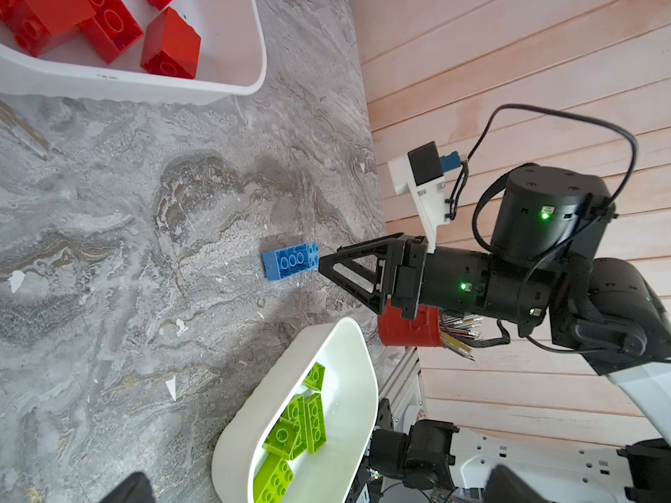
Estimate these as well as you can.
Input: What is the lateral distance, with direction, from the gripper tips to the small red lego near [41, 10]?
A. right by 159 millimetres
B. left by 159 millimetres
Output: B.
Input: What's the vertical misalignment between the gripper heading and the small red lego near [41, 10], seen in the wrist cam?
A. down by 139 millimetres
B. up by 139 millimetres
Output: B.
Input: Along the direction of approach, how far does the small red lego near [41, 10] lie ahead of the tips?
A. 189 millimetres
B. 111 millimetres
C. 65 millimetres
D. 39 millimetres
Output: A.
